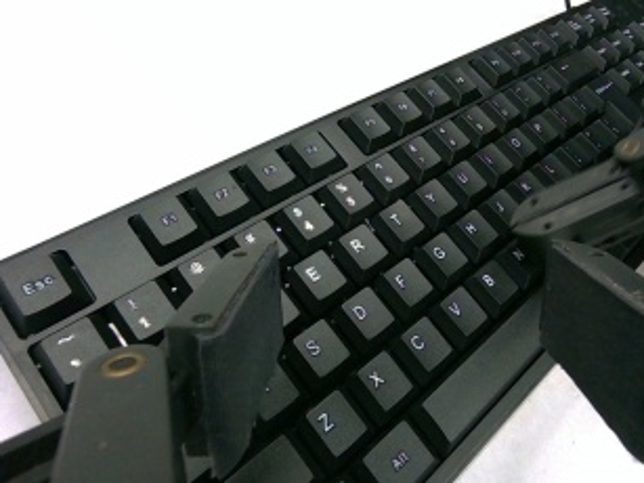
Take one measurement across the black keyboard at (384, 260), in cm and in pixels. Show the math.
True size ≈ 13.3 cm
Endpoints: (321, 117), (471, 457)
Size in the image = √((471 − 321)² + (457 − 117)²) = 372 px
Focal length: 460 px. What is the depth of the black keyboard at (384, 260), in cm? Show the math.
Distance from the camera = focal length × true size / size in the image = 460 × 13.3 / 372 = 16.4 cm
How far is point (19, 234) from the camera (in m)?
0.148
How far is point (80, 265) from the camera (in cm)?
13.1
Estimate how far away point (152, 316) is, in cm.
12.7
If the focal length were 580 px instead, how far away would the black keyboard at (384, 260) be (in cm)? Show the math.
Distance from the camera = focal length × true size / size in the image = 580 × 13.3 / 372 = 20.7 cm
